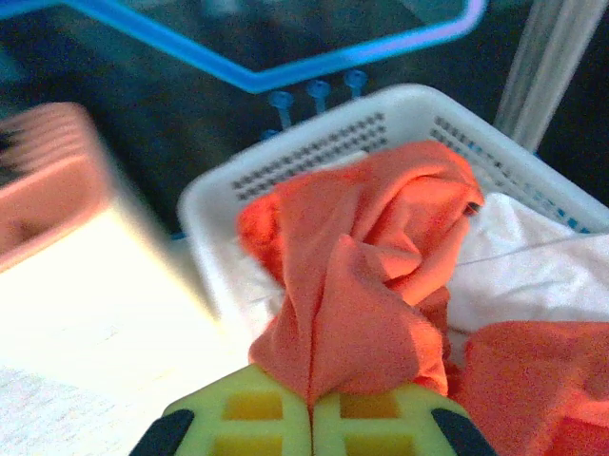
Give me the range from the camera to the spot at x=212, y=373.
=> 33.7 centimeters.
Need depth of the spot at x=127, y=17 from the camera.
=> 26.9 centimeters.
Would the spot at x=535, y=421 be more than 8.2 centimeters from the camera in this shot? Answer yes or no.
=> Yes.
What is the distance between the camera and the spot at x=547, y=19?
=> 33.0 centimeters.
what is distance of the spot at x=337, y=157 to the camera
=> 37.4 centimeters.
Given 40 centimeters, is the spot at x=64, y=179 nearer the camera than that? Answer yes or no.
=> Yes.
